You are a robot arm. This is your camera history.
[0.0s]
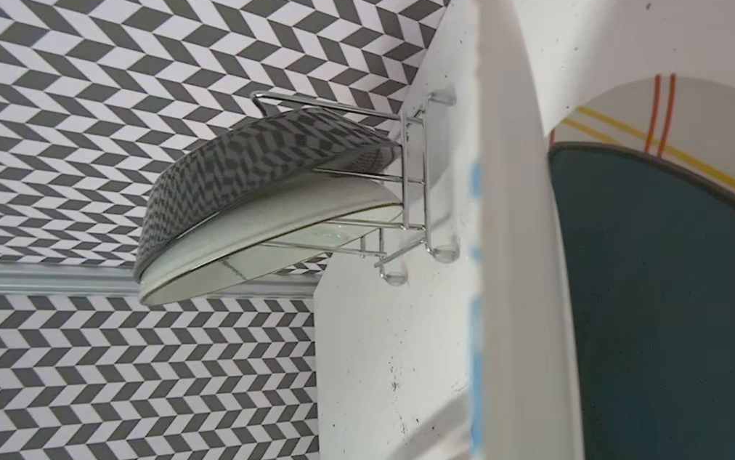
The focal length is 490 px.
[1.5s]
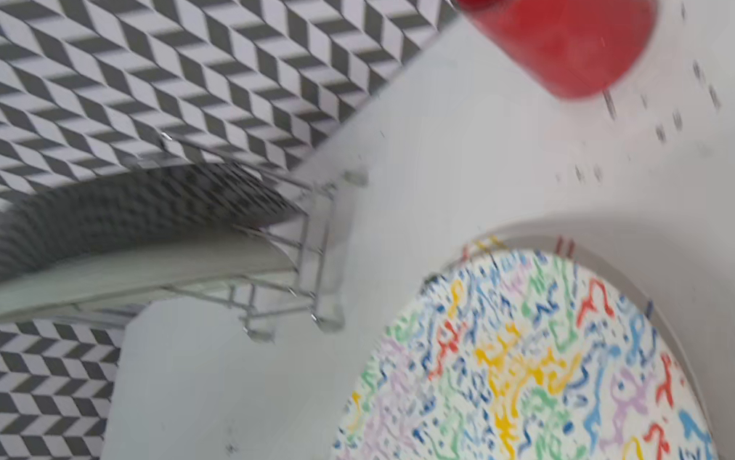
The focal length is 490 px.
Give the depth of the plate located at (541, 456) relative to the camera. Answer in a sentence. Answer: Seen from the camera, the plate located at (541, 456) lies at a depth of 19.3 centimetres.
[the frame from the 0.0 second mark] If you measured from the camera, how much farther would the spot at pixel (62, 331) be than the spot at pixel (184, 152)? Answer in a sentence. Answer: The distance from the camera to the spot at pixel (62, 331) minus the distance to the spot at pixel (184, 152) comes out to 15.5 centimetres.
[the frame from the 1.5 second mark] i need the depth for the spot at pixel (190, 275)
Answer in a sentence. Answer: The spot at pixel (190, 275) has a depth from the camera of 34.7 centimetres.
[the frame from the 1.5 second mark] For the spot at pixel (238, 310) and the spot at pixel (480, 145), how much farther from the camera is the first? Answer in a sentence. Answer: From the viewpoint, the spot at pixel (238, 310) is farther than the spot at pixel (480, 145) by approximately 22.2 centimetres.
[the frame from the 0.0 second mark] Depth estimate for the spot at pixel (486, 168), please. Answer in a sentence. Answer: The spot at pixel (486, 168) appears at a camera distance of 6.5 centimetres.
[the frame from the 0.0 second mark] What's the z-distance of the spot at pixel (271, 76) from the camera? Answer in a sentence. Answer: The distance between the lens and the spot at pixel (271, 76) is 53.4 centimetres.
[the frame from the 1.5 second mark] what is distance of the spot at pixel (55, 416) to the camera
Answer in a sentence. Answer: The range from the camera to the spot at pixel (55, 416) is 76.5 centimetres.
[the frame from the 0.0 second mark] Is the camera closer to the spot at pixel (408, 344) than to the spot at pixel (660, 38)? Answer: nope
